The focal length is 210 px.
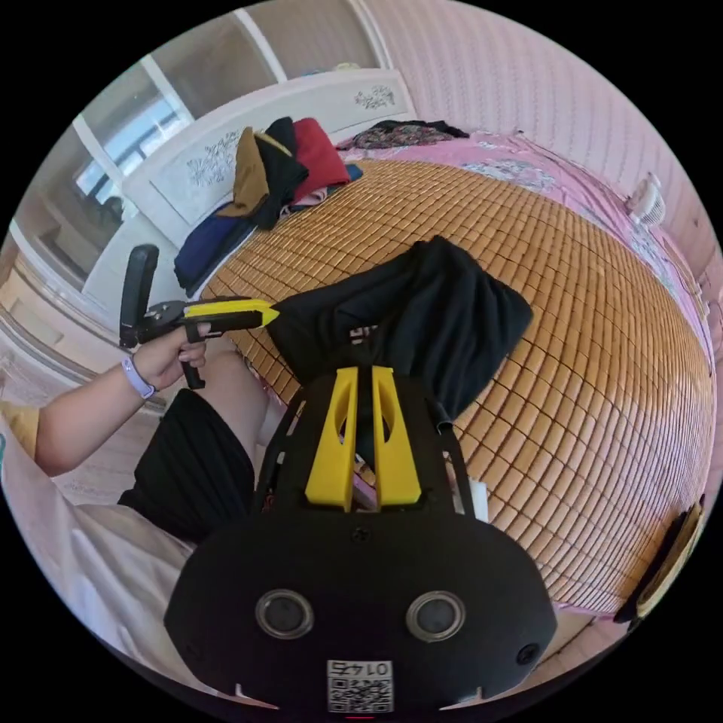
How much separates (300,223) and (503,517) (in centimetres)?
71.6

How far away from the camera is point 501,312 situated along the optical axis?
0.217 meters

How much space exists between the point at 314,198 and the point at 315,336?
0.487 metres

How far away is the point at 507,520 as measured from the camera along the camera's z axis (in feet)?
0.531

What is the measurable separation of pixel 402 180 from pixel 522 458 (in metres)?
0.709

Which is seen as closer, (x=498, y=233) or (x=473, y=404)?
(x=473, y=404)

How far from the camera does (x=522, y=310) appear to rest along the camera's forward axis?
0.715ft

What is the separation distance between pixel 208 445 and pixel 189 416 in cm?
5.8

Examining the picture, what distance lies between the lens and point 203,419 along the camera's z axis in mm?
271

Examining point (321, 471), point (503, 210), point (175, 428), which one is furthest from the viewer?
point (503, 210)

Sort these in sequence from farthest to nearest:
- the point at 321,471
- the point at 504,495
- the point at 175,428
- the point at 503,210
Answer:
the point at 503,210, the point at 175,428, the point at 504,495, the point at 321,471

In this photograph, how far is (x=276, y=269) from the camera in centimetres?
42.4

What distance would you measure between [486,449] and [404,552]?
21.4 cm

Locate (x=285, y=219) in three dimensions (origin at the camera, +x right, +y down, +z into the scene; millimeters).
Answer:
(-222, -448, 523)

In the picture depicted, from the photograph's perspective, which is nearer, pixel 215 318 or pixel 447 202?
pixel 215 318

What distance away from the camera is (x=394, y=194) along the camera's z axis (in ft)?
1.414

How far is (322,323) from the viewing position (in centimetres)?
28.0

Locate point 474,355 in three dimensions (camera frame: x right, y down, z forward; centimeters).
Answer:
(13.1, -1.5, 21.9)

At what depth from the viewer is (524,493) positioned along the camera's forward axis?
0.551 ft

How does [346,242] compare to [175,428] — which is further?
[346,242]

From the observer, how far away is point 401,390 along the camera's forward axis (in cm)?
9.8

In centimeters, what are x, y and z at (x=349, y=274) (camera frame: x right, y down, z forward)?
(-1.7, -16.6, 35.3)

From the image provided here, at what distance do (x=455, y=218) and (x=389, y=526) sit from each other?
505 mm
